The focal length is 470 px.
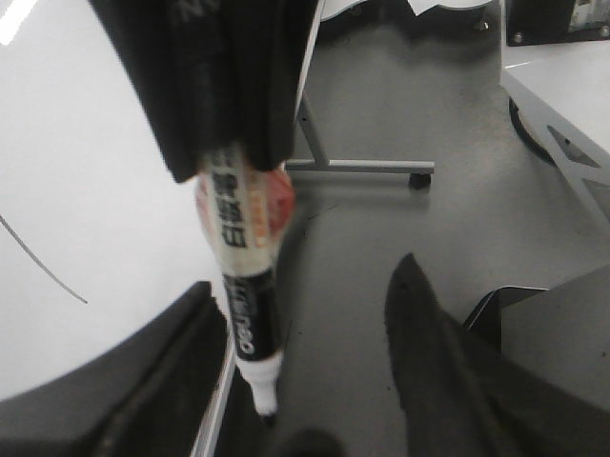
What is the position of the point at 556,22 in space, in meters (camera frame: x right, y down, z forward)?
(0.217, -0.161, 0.409)

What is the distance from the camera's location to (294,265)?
49.83 inches

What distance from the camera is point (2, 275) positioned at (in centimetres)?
33.2

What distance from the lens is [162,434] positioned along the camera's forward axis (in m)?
0.077

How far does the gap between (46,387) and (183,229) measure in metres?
0.376

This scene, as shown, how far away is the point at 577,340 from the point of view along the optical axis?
57.8 centimetres

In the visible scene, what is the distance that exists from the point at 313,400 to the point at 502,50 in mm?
877

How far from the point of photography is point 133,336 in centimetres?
8.8

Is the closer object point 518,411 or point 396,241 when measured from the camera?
point 518,411

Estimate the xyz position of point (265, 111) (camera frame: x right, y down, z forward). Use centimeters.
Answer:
(-0.9, -2.0, 10.0)

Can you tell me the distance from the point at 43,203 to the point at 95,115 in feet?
0.286

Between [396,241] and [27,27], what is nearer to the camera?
[27,27]

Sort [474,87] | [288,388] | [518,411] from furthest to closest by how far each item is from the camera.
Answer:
[474,87], [288,388], [518,411]

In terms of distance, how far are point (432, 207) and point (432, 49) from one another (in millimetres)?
594

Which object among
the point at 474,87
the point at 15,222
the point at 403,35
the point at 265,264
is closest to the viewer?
the point at 265,264

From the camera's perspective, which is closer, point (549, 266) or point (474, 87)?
point (549, 266)

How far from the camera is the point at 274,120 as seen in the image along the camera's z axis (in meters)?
0.103

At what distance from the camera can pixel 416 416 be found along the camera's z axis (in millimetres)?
96

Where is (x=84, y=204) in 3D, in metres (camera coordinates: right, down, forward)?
(-0.178, -0.003, 0.379)

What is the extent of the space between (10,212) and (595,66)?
488 mm

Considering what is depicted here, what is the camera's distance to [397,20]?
165.2 cm

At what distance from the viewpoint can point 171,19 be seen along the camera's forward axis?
0.307 ft

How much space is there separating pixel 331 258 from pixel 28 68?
37.81 inches
